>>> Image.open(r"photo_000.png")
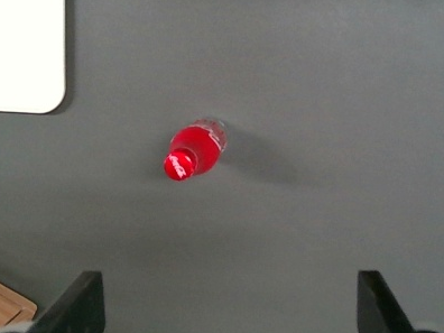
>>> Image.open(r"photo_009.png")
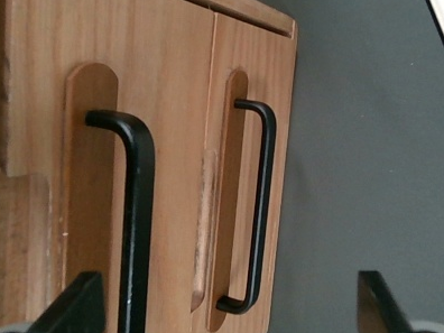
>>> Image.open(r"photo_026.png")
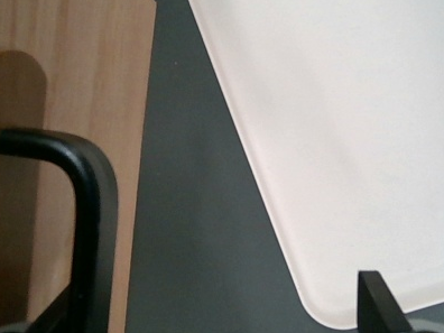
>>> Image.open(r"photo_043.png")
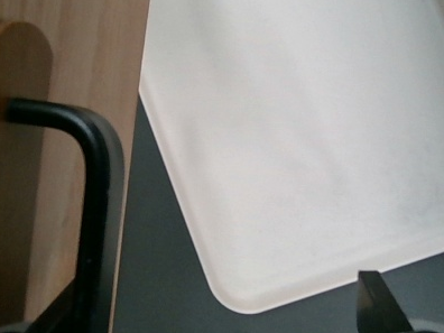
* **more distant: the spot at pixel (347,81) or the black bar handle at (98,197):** the spot at pixel (347,81)
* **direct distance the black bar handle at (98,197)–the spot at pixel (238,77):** 10.7 in
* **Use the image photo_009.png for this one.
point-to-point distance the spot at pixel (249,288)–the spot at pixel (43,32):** 9.5 in
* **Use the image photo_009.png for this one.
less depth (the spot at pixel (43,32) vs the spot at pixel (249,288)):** the spot at pixel (43,32)
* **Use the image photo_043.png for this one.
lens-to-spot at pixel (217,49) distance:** 14.7 in
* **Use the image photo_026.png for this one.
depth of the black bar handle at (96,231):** 4.5 in
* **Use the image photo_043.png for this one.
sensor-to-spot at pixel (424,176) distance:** 13.8 in
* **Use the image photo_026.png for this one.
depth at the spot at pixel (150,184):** 15.9 in
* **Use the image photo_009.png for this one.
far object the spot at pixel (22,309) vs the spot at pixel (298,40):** the spot at pixel (298,40)
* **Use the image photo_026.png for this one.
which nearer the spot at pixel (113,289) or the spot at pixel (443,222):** the spot at pixel (113,289)
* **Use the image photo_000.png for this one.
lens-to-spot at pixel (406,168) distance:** 21.8 in
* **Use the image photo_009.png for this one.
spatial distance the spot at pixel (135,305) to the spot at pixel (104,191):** 2.2 in
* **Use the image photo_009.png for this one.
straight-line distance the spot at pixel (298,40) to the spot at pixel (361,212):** 7.2 in
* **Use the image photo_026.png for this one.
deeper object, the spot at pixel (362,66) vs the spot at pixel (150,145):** the spot at pixel (150,145)
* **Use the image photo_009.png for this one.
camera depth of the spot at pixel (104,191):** 8.5 in
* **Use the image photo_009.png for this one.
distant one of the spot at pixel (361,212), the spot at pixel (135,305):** the spot at pixel (361,212)
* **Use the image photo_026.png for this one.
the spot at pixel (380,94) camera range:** 13.6 in
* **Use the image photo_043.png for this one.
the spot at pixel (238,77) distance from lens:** 14.6 in
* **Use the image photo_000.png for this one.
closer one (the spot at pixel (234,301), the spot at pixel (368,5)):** the spot at pixel (368,5)
